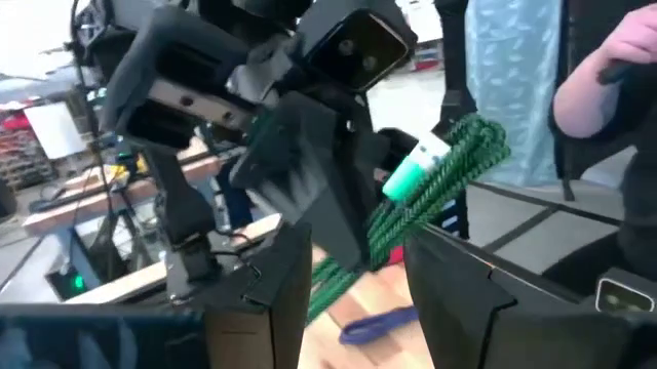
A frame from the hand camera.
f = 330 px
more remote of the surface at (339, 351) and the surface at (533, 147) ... The surface at (533, 147)
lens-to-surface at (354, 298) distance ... 48 cm
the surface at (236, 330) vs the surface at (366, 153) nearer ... The surface at (236, 330)
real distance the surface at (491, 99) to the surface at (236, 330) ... 272 cm
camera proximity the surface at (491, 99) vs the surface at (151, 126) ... The surface at (151, 126)
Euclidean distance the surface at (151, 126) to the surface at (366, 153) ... 11 cm
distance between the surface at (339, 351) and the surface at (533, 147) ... 243 cm
